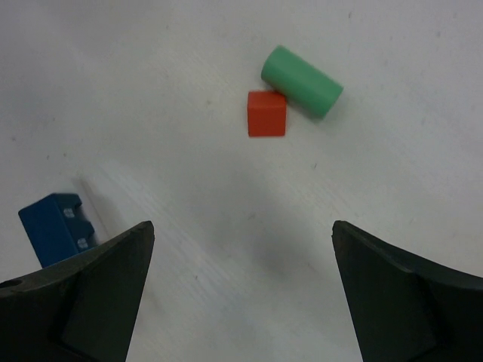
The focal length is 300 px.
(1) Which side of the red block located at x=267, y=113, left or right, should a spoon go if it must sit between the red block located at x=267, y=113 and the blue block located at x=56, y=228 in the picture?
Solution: left
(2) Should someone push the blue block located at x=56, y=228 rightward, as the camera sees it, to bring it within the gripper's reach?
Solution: yes
